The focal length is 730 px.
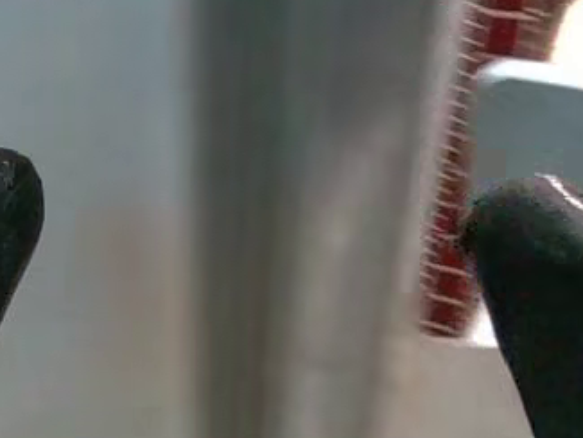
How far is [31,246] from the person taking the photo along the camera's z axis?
0.311ft

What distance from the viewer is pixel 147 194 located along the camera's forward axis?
0.398ft

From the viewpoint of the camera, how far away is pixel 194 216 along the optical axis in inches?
4.95

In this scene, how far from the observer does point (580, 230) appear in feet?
0.271

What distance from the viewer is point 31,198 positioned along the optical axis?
91mm
